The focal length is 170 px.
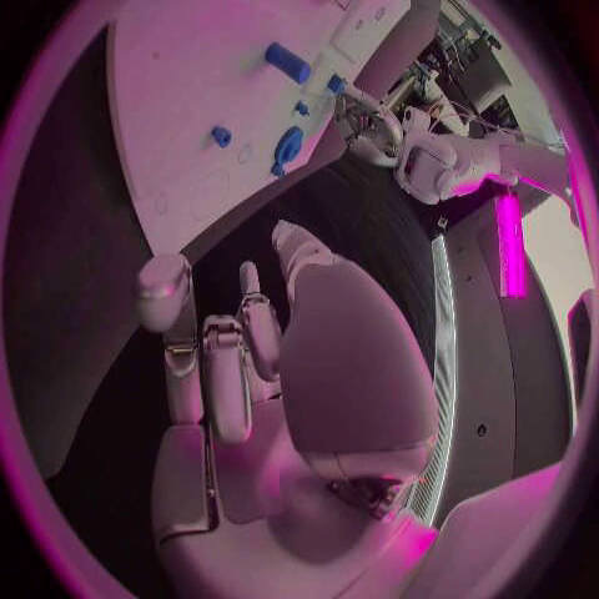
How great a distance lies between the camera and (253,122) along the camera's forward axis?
147 millimetres

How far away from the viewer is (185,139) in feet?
0.311

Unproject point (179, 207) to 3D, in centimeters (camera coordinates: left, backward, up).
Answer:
(12.5, -14.4, 7.8)

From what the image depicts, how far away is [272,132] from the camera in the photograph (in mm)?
187

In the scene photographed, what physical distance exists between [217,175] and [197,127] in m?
0.070

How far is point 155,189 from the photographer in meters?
0.101

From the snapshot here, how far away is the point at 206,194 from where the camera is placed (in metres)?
0.171

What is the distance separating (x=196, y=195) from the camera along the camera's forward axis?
15.7 centimetres

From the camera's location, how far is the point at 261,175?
25.5cm

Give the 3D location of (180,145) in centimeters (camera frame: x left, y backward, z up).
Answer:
(9.4, -9.5, 9.9)

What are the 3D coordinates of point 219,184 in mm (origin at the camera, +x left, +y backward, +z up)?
(96, -178, 114)

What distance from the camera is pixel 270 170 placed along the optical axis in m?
0.267

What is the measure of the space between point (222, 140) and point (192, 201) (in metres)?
0.078

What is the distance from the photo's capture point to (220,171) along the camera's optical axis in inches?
6.43
